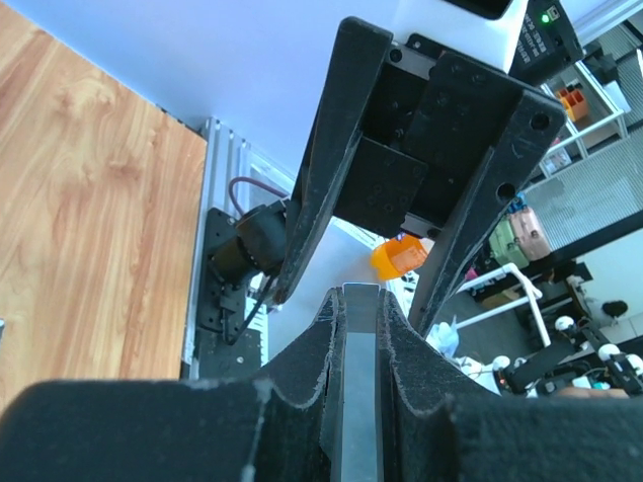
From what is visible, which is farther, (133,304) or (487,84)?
(133,304)

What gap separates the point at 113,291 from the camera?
503mm

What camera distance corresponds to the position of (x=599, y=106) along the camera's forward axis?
3995 millimetres

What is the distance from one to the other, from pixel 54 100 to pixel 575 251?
441.9 cm

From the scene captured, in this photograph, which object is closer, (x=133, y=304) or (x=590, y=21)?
(x=133, y=304)

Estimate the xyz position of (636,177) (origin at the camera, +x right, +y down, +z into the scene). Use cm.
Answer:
(294.8, -59.5, 380.3)

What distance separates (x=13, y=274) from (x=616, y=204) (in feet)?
15.18

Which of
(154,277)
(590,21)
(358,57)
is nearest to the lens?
(358,57)

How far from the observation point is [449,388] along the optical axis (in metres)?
0.07

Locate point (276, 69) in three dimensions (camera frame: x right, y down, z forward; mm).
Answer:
(-72, -286, 743)

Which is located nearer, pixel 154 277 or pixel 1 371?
pixel 1 371

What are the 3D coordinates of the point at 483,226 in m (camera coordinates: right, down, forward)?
(0.069, -0.006, 0.181)

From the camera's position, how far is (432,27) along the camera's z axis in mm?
194

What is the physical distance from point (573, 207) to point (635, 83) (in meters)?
1.33

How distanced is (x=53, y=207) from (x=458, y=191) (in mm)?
454

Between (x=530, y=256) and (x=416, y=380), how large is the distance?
4.56m

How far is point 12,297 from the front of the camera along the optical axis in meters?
0.42

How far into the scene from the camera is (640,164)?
3.81 m

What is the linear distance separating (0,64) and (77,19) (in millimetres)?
173

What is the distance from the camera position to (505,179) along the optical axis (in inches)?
7.15

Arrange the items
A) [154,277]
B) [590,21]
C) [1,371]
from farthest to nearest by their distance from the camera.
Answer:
[590,21] → [154,277] → [1,371]

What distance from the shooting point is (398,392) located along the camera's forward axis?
2.70 inches

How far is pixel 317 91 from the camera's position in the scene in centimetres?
77.9
